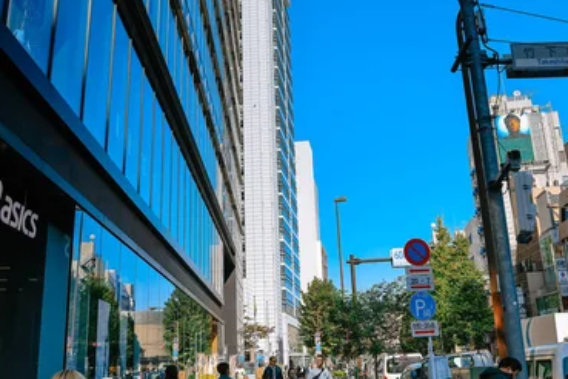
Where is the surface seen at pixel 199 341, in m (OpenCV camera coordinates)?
(-4.11, 7.36, 29.99)

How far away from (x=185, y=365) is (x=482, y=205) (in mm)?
19559

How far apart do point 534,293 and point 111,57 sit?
214 ft

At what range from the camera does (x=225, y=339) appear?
4404 cm

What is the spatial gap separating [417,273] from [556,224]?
194ft

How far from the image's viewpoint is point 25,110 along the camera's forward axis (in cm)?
818

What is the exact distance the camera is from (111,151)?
12990mm

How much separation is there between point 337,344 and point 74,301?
75.8 ft

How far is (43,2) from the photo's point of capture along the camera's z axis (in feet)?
29.4

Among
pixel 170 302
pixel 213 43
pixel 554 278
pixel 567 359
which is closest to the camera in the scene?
pixel 567 359

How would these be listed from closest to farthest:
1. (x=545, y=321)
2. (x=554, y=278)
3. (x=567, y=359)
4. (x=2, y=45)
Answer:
(x=2, y=45) < (x=567, y=359) < (x=545, y=321) < (x=554, y=278)

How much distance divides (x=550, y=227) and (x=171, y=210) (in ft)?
182

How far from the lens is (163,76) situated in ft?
57.8

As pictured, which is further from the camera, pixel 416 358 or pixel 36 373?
pixel 416 358

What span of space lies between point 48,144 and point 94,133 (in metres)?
2.76

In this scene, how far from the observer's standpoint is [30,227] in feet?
32.9

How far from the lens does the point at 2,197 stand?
901cm

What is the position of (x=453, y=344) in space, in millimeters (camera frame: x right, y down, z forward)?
(12582, 11466, 45240)

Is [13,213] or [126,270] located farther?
[126,270]

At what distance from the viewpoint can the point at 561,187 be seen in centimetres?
7191

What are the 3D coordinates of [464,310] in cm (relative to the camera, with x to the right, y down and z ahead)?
(1323, 885, 4464)

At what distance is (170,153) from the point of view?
20.7 m

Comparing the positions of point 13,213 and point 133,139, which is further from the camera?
point 133,139
